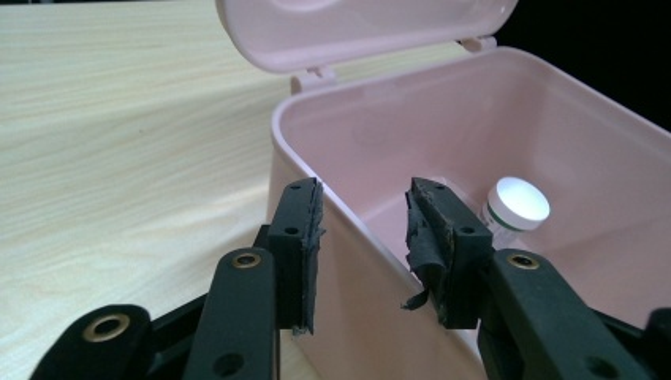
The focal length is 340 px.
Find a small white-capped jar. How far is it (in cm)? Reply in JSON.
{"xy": [516, 208], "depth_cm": 23.9}
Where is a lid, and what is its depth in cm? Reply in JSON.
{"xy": [291, 35], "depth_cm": 15.8}
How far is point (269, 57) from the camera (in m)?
0.156
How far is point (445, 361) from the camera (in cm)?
8.6
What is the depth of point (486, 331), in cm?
7.2
